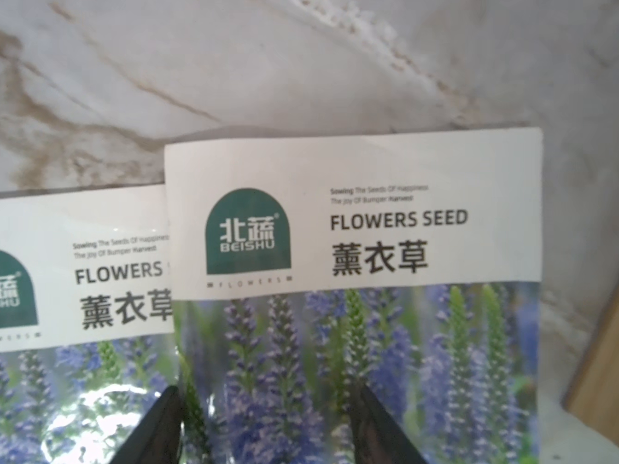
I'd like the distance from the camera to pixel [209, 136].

About 90 mm.

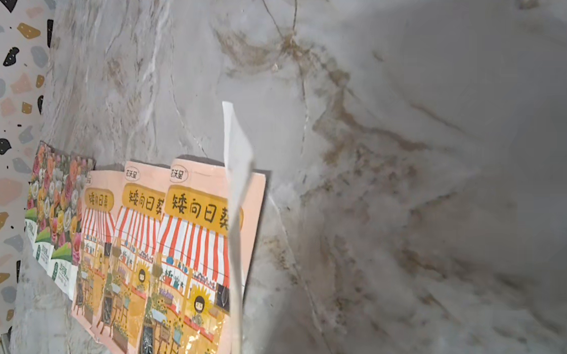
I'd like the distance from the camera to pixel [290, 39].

About 216 mm.

